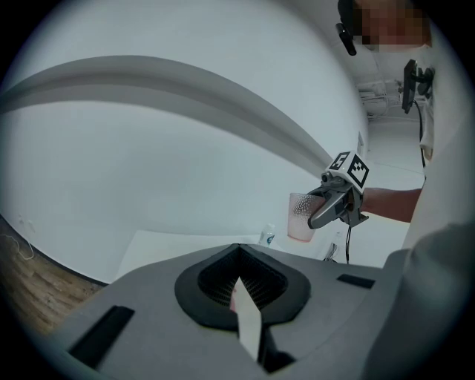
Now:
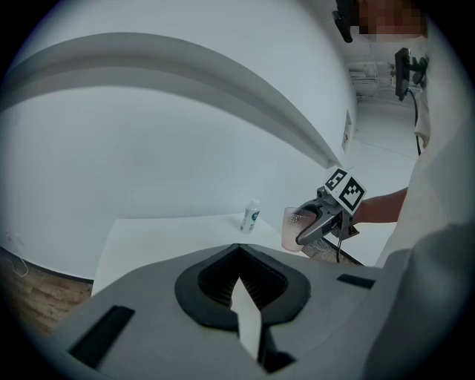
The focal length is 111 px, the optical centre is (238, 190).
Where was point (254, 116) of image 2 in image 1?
[271, 142]
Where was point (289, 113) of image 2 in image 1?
[304, 138]
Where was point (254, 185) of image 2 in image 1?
[269, 208]
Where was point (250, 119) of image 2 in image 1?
[267, 145]
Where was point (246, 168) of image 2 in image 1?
[262, 191]
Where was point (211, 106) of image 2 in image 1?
[232, 132]
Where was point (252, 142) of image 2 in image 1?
[269, 167]
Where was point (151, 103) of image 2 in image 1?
[176, 125]
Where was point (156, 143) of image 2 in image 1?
[180, 163]
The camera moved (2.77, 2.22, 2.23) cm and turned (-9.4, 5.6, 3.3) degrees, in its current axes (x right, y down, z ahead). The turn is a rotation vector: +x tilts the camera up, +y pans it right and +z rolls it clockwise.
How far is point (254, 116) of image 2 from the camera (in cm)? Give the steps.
In image 1: (271, 142)
Lens distortion: too large to triangulate
Estimated depth ≈ 58.1 cm
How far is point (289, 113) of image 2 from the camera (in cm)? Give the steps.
In image 1: (304, 138)
Lens distortion: too large to triangulate
Estimated depth ≈ 59.9 cm
